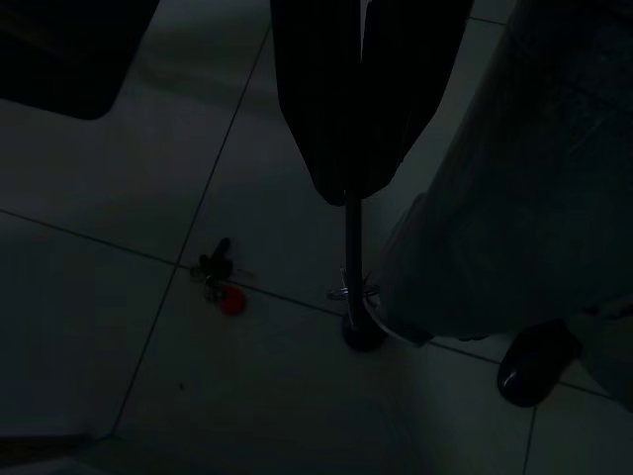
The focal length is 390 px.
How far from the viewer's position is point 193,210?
0.642m

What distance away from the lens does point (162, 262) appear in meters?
0.620

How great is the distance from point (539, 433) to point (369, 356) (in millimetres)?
253

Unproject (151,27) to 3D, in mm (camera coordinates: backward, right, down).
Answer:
(-773, -329, -432)

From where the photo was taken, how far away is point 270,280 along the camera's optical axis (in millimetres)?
600

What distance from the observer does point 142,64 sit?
2.461 feet

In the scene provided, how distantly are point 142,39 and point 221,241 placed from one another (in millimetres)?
471

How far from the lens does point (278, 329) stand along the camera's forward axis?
581mm

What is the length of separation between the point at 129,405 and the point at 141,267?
0.206 metres

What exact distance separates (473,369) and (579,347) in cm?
15.4

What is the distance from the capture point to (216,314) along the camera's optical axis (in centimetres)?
59.2

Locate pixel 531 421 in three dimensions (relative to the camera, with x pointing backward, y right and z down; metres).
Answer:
(-0.536, 0.298, 0.247)

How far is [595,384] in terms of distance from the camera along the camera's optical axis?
1.782ft

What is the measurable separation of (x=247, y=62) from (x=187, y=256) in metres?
0.379

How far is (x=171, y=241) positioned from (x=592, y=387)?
0.661m

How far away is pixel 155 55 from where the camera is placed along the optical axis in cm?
75.3

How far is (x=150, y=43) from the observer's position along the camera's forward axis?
30.03 inches

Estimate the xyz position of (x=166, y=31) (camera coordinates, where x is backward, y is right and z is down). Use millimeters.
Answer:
(-768, -298, -421)
